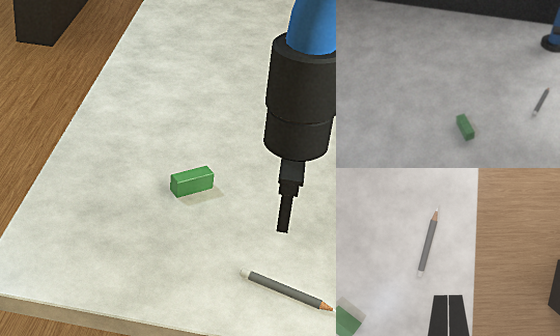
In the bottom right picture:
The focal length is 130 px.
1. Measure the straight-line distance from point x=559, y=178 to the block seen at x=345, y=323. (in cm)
118.6
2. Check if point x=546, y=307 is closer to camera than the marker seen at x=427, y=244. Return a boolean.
False
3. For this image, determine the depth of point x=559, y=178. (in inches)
31.4
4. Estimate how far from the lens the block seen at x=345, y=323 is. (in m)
0.252
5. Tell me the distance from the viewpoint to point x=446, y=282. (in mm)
257
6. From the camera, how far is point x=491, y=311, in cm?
105.4
